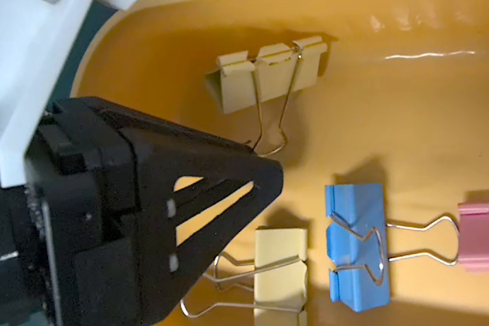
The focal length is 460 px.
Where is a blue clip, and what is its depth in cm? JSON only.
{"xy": [354, 202], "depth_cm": 21.2}
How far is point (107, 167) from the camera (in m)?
0.15
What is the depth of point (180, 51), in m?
0.25
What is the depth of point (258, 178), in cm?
20.0
